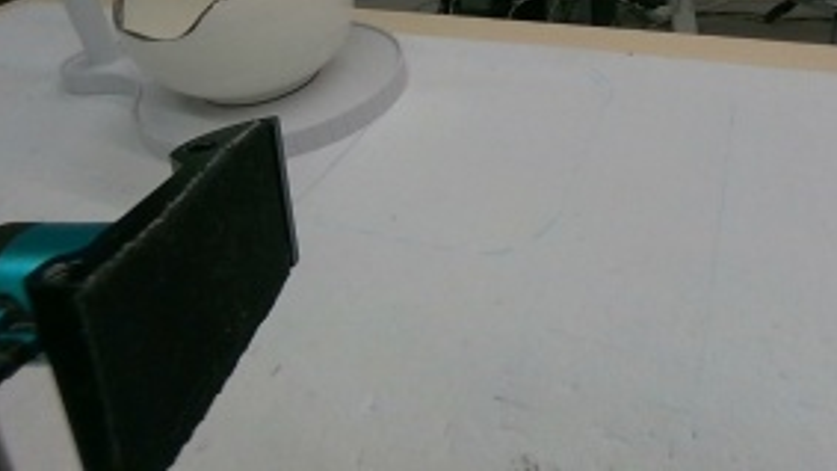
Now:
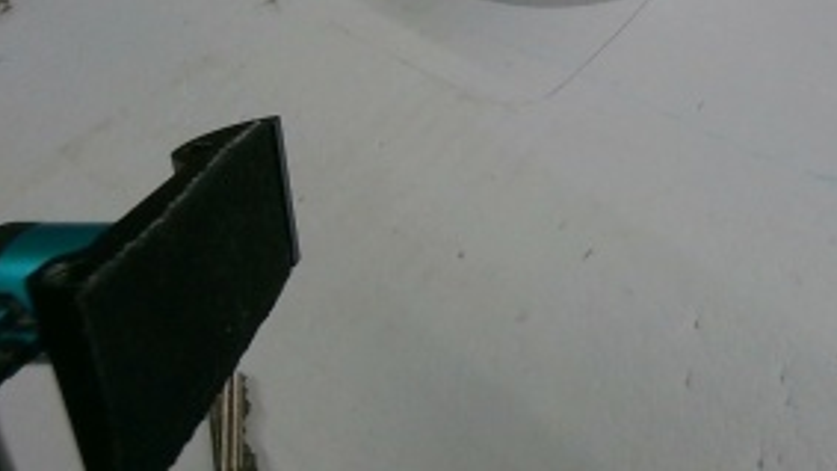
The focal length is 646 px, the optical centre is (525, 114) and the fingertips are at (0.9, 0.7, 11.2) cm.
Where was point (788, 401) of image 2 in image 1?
[449, 450]
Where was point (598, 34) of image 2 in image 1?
[308, 176]
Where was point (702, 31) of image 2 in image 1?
[402, 156]
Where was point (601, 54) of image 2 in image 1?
[310, 193]
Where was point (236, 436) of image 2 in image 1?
out of view
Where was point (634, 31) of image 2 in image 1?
[341, 167]
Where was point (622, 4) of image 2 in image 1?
[333, 147]
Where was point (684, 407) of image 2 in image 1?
out of view
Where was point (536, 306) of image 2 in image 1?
[220, 431]
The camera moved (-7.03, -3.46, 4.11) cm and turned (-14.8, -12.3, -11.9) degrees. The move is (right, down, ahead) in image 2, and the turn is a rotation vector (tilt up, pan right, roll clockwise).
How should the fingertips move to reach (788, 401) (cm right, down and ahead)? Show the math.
Match in image 1: (449, 450)
Lens distortion: small
With the camera's turn undone = (449, 450) rotated by (14.8, 12.3, 11.9) degrees = (544, 251)
Disparity in x = 544 - 788 = -244 px
Pixels from centre = 544 - 525 = 19 px
Depth = (focal length · move right - pixels from centre · move ahead) / disparity = (646 · (-7.03) - 19 · 4.11) / (-244) = (-4541.38 - 78.09) / (-244) = -4619.47 / (-244) = 18.9 cm
Right of the camera = (x - centre x) · depth / focal length = (788 - 525) · 18.9 / 646 = 7.7 cm
Down from the camera = (y - centre y) · depth / focal length = (401 - 114) · 18.9 / 646 = 8.4 cm
Offset = (right, down, depth) - fingertips = (7.7, 8.4, 18.9) - (0.9, 0.7, 11.2) = (6.8, 7.7, 7.7) cm
Between the fingers? no
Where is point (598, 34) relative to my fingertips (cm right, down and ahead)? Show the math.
Match in image 1: (308, 176)
Lens distortion: small
With the camera's turn undone = (308, 176) rotated by (14.8, 12.3, 11.9) degrees = (461, -21)
Disparity in x = 461 - 598 = -137 px
Pixels from centre = 461 - 525 = -64 px
Depth = (focal length · move right - pixels from centre · move ahead) / disparity = (646 · (-7.03) - (-64) · 4.11) / (-137) = (-4541.38 - (-263.04)) / (-137) = -4278.34 / (-137) = 31.2 cm
Right of the camera = (x - centre x) · depth / focal length = (598 - 525) · 31.2 / 646 = 3.5 cm
Down from the camera = (y - centre y) · depth / focal length = (34 - 114) · 31.2 / 646 = -3.9 cm
Offset = (right, down, depth) - fingertips = (3.5, -3.9, 31.2) - (0.9, 0.7, 11.2) = (2.6, -4.6, 20.0) cm
Between the fingers? no
